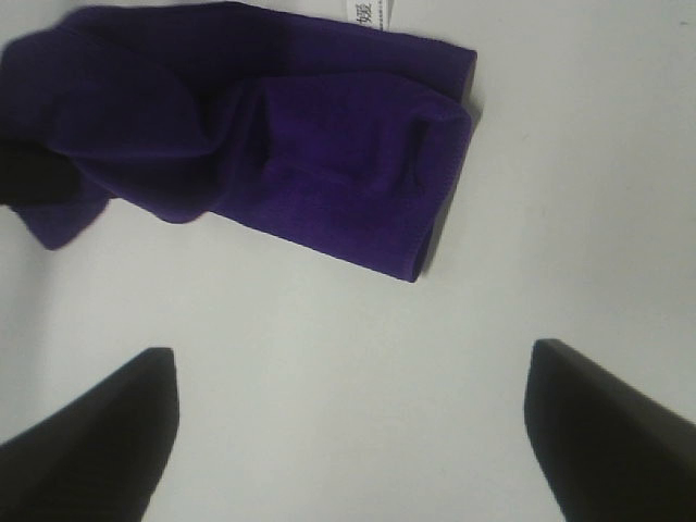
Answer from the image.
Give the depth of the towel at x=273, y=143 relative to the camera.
around 12.5 inches

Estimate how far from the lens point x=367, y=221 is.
around 12.0 inches

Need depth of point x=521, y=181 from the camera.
around 11.2 inches

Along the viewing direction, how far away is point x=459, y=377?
around 11.7 inches

